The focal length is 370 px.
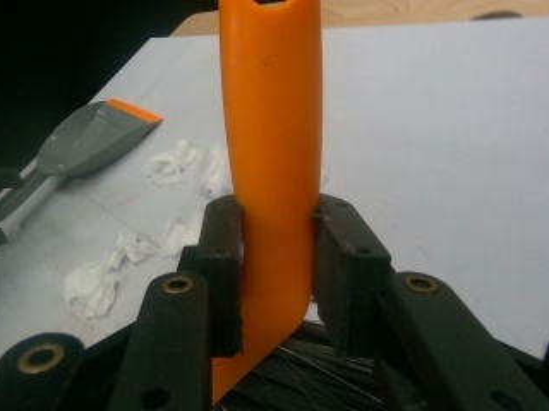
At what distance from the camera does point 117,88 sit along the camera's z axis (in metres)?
0.585

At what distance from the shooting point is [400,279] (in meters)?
0.075

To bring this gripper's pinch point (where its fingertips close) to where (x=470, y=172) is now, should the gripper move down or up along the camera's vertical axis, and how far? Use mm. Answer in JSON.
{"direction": "up", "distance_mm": 27}

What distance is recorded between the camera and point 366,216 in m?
0.252

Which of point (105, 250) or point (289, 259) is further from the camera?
point (105, 250)

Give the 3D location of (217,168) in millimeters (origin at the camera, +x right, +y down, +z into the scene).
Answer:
(-52, -33, 331)

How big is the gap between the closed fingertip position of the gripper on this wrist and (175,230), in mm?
228

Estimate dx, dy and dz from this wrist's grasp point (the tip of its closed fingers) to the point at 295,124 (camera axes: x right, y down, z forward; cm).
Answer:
(0.6, -2.5, -2.6)

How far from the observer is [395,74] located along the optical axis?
32.0cm

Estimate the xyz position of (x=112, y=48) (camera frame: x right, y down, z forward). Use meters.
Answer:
(-0.322, -0.312, 0.713)

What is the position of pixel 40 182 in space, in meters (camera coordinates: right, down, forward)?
(-0.310, -0.031, 0.468)

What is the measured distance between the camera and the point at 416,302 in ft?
0.223

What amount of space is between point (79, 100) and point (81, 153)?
254 mm

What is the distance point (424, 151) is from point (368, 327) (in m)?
0.211

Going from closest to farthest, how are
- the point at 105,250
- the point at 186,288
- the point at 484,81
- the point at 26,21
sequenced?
the point at 186,288 < the point at 484,81 < the point at 105,250 < the point at 26,21

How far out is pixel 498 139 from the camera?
0.245 meters

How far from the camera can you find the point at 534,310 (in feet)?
0.606

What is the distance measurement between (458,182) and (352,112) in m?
0.111

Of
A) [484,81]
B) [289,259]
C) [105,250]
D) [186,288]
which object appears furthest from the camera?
[105,250]

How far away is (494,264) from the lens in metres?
0.203

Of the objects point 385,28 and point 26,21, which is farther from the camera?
point 26,21

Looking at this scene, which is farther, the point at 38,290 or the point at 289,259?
the point at 38,290

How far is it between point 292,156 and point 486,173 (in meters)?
0.191

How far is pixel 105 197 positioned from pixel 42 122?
1.226 feet

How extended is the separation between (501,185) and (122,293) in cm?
28.6

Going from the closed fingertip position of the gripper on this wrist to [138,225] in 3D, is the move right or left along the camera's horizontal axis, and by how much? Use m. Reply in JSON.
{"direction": "left", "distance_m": 0.134}

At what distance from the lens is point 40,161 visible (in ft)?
1.594
